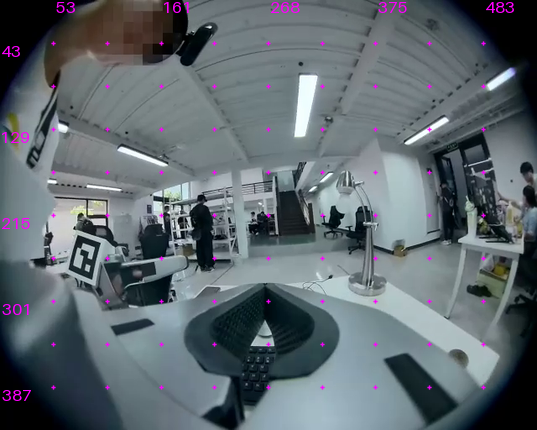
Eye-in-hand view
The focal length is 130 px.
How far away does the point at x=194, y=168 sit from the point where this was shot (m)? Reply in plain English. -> Maybe 3.57 metres.
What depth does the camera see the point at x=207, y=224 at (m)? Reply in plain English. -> Estimated at 2.69 metres.
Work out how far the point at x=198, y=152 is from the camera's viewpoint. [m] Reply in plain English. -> That's 2.77 metres.
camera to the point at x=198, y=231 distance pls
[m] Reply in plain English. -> Roughly 2.58 metres.
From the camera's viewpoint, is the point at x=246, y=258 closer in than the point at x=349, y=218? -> Yep.
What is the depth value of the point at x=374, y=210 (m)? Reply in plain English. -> The camera is 2.80 metres from the point at x=374, y=210.
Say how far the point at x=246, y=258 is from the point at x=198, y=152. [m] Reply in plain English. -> I get 3.11 metres.
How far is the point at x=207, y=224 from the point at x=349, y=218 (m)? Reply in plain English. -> Somewhere around 4.54 metres.
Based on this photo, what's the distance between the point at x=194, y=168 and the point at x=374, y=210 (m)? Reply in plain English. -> Approximately 5.42 metres.
